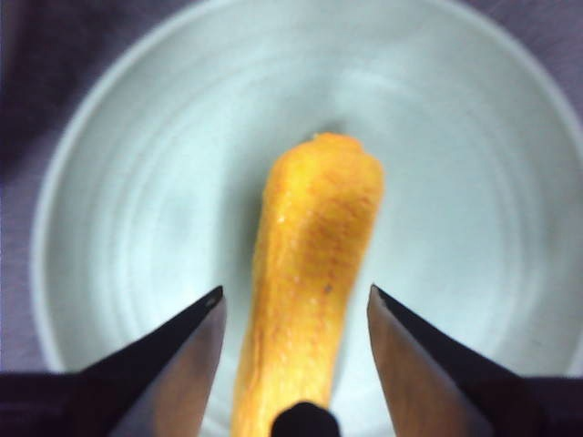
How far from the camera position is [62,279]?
0.146 meters

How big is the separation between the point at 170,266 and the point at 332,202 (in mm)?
75

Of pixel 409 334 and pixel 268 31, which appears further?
pixel 268 31

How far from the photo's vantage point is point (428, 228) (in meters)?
0.176

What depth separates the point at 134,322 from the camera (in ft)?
0.541

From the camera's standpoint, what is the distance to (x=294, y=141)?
0.543 feet

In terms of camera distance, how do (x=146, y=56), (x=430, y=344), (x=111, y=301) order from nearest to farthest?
(x=430, y=344) < (x=146, y=56) < (x=111, y=301)

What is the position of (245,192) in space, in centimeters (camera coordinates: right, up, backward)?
(-2.2, 1.0, -16.6)

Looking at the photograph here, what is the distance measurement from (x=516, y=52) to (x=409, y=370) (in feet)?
0.397

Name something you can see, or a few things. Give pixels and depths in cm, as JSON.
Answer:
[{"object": "corn", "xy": [313, 272], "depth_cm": 13.5}]

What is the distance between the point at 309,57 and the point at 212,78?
0.122ft

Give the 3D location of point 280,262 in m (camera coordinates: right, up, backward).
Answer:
(-0.006, -0.015, -0.134)

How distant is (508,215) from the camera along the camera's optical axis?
0.173m

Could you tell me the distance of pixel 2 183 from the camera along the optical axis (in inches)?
6.37

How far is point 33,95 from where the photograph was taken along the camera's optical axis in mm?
159

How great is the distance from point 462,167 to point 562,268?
57 mm

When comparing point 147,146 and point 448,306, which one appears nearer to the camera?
point 147,146

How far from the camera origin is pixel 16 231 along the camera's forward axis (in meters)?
0.164
